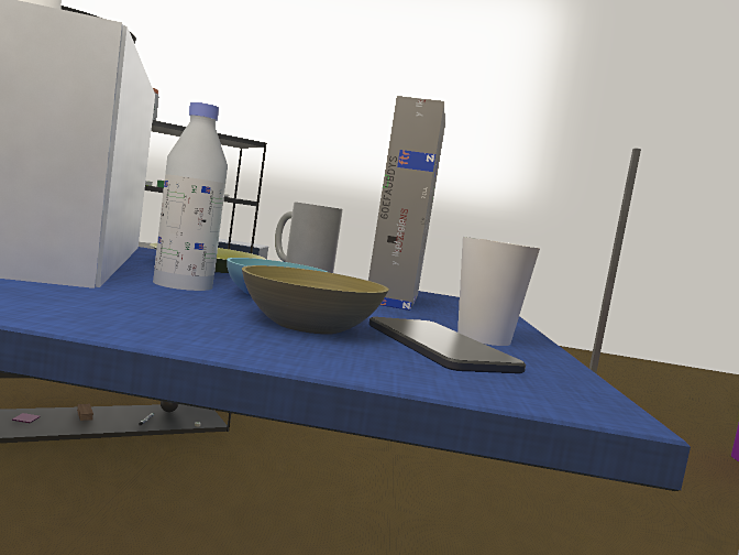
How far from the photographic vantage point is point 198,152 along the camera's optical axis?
0.58 metres

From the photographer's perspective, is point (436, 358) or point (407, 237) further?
point (407, 237)

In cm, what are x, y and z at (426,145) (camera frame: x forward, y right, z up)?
(67.7, 6.3, 14.8)

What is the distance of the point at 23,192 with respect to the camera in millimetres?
501

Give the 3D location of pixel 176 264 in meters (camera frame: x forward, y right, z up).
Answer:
(0.591, -0.194, 0.013)

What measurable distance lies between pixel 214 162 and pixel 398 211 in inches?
8.45

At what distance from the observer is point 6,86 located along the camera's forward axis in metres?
0.49

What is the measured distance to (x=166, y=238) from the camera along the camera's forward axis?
591 mm

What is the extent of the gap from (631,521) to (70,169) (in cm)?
205.1

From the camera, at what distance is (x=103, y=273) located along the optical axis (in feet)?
1.81

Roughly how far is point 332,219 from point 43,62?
0.38 metres

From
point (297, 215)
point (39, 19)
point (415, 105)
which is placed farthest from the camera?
point (297, 215)

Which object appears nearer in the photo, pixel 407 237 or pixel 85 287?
pixel 85 287

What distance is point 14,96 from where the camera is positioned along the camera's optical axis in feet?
1.61

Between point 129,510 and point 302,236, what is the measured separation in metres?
1.15

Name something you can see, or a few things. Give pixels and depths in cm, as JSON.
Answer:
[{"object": "cup", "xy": [493, 289], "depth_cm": 54.8}, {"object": "mug", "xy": [310, 236], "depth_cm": 76.6}, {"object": "phone", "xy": [447, 346], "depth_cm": 47.6}, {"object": "bottle", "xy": [191, 205], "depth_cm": 58.6}]

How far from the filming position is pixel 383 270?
695 mm

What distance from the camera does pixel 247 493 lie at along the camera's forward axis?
1.73 meters
